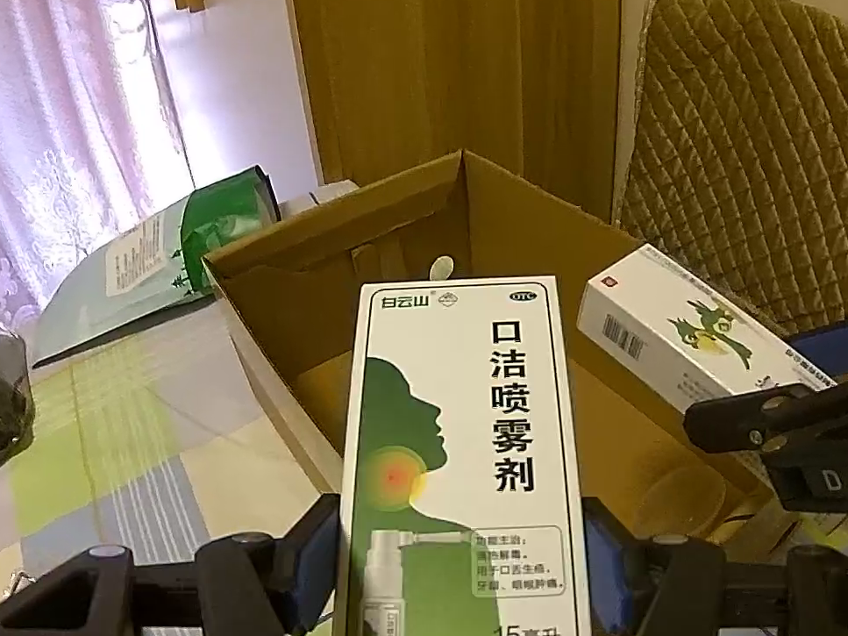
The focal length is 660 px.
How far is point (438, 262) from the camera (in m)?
0.521
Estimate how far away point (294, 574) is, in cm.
10.6
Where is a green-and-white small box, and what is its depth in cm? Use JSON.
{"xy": [466, 584], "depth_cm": 12.9}
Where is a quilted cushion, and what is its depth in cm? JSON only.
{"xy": [782, 164], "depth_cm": 68.9}
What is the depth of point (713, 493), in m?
0.381
